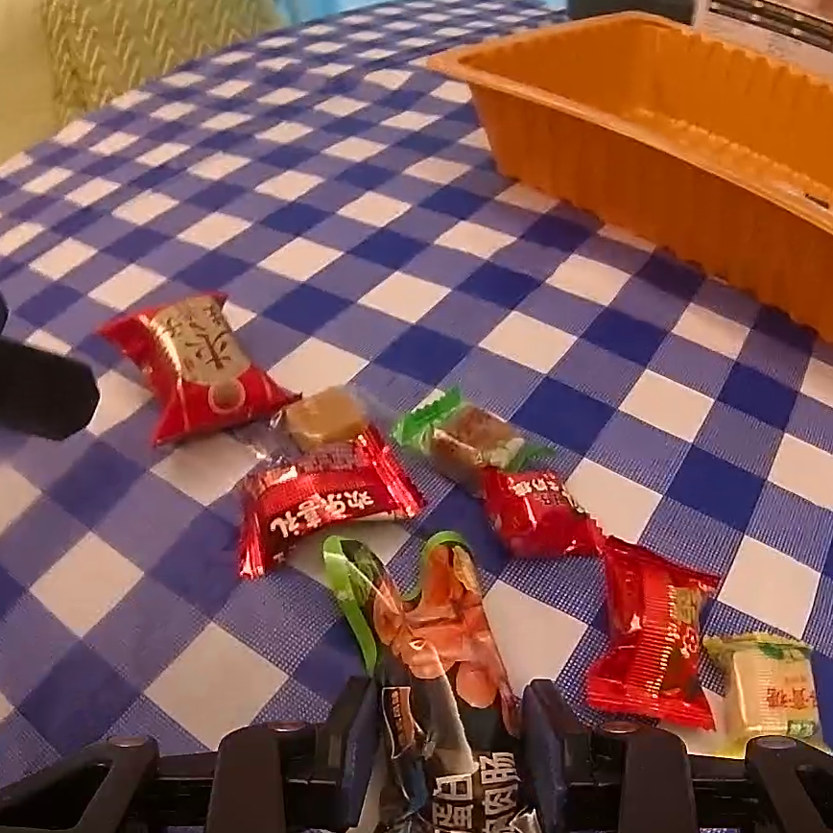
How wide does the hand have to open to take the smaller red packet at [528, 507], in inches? 1.1 in
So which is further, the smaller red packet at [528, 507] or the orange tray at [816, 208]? the orange tray
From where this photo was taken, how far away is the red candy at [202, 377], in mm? 209 mm
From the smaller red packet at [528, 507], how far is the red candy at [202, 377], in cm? 10.7 cm
